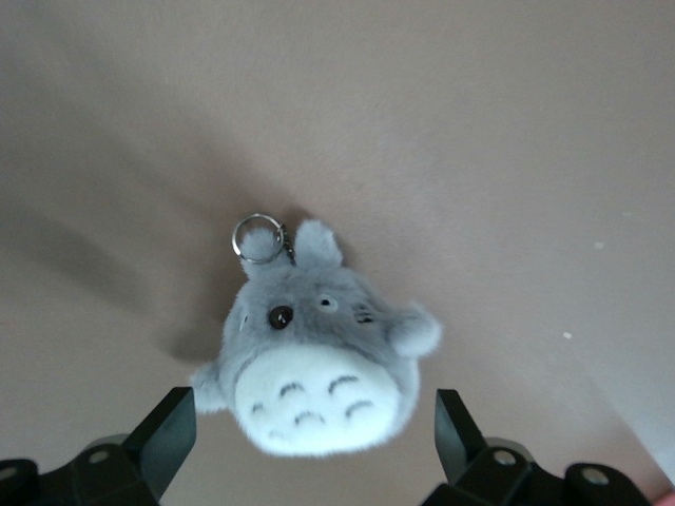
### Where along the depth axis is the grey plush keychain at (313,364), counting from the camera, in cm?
Around 14.8 cm

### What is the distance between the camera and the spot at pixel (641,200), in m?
Around 0.239 m

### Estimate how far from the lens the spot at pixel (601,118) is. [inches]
Around 8.3 in

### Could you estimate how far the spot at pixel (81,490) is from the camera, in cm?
Around 9.5 cm

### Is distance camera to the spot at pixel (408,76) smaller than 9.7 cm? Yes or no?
No

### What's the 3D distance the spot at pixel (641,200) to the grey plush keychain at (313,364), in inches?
Around 8.7 in

